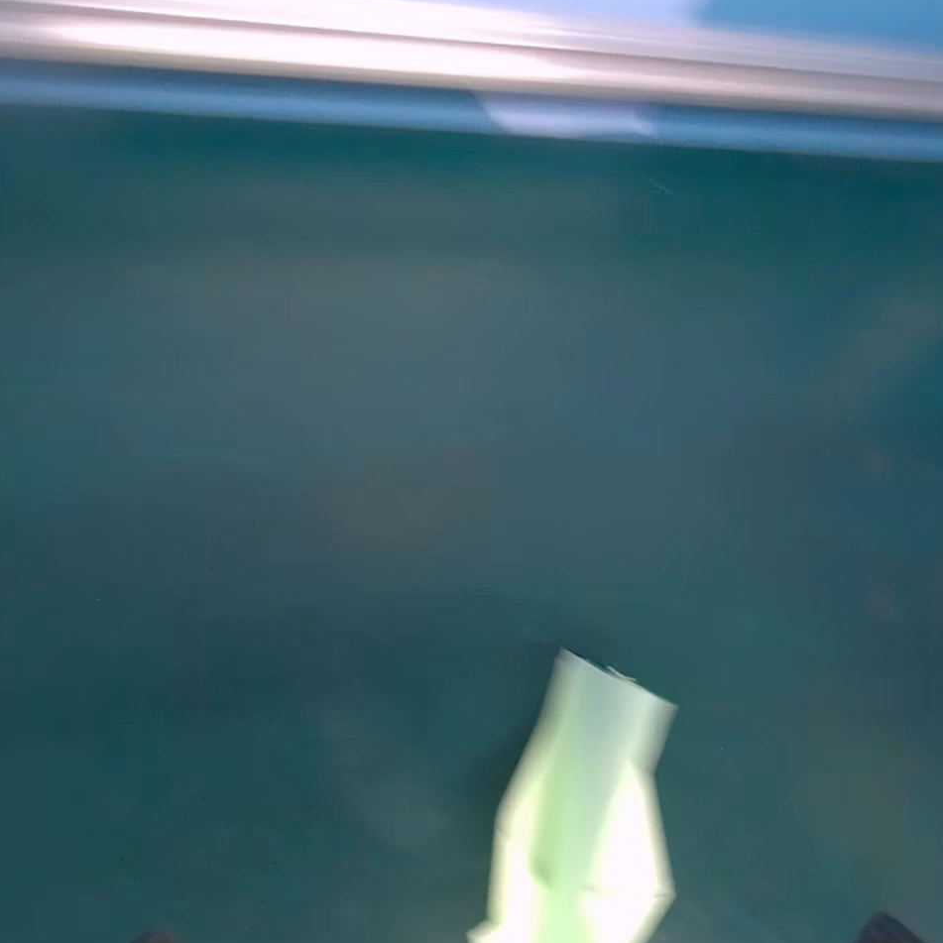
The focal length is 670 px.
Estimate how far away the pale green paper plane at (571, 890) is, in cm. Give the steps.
Physical size ≈ 8.5 cm
Opposite edges: (491, 872), (663, 911)
Apparent size = √((663 - 491)² + (911 - 872)²) = 176 px
Distance from the camera = focal length × physical size / apparent size = 670 × 8.5 / 176 = 32.4 cm
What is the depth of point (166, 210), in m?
0.411
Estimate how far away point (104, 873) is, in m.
0.282
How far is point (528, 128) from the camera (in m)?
0.501
